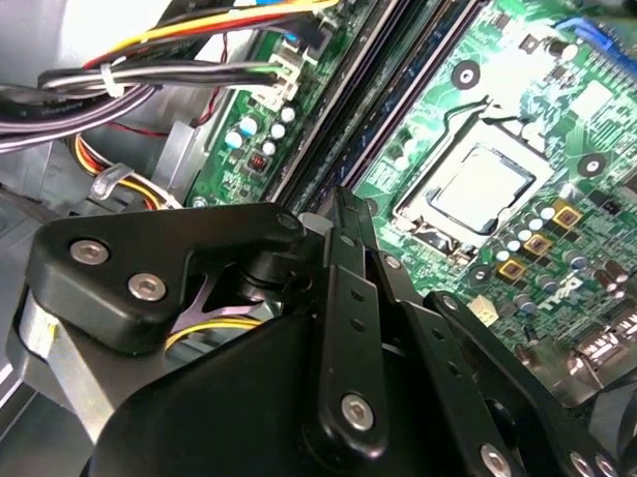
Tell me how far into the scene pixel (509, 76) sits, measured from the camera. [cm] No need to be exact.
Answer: Maybe 17 centimetres.
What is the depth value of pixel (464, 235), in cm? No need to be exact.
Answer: Roughly 21 centimetres from the viewpoint.
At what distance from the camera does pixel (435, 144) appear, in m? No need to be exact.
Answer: Pixel (435, 144) sits about 0.19 metres away.
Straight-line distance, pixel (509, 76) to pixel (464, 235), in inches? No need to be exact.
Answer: ~3 inches
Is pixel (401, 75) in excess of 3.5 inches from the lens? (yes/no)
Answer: yes
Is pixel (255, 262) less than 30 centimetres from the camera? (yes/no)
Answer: yes
